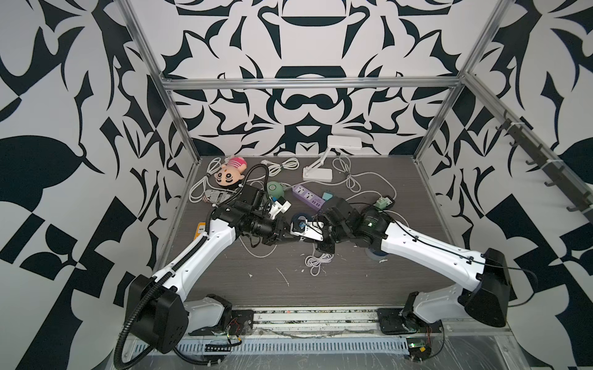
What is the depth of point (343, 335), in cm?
73.1
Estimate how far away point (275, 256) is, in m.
0.90
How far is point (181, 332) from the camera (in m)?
0.44
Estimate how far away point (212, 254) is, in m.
0.51
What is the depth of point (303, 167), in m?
1.15
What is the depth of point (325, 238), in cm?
64.0
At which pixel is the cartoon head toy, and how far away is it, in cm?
(233, 168), 106.8 cm
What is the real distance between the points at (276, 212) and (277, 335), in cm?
38.9
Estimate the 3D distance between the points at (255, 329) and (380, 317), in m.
0.41
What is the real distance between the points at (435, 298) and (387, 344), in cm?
26.8
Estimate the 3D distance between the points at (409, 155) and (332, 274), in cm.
79.1
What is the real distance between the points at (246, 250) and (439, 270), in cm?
65.8
